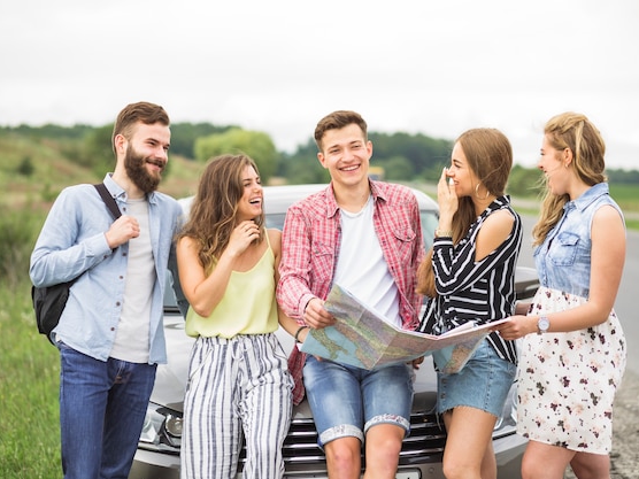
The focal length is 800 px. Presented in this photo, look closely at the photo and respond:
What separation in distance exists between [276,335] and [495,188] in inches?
50.6

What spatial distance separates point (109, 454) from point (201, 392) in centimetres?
49

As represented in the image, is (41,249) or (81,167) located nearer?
(41,249)

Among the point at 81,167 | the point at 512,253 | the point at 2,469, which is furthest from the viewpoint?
the point at 81,167

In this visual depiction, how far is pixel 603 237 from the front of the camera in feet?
10.1

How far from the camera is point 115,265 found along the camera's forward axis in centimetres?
336

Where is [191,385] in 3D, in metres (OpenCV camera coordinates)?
(-0.55, 0.63, 3.44)

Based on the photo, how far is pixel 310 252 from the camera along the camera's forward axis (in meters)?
3.69

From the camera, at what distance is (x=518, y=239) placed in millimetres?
3273

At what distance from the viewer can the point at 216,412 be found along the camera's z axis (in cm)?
333

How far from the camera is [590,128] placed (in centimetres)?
321

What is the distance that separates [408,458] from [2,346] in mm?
5366

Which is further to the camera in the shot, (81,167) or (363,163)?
(81,167)

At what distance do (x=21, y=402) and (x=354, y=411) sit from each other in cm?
341

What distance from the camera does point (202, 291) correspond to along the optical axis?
3451 millimetres

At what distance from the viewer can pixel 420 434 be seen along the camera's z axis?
11.3 ft

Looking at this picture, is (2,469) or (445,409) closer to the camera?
(445,409)

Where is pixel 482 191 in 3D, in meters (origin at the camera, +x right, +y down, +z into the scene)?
(0.67, -0.20, 3.32)

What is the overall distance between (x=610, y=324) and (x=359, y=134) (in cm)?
141

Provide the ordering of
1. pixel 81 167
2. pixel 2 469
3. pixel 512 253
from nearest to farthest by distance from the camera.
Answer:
pixel 512 253 < pixel 2 469 < pixel 81 167

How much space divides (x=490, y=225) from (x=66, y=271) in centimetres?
172

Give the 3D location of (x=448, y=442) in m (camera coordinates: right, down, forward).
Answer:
(0.52, 0.81, 3.20)

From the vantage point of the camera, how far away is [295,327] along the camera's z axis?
363cm
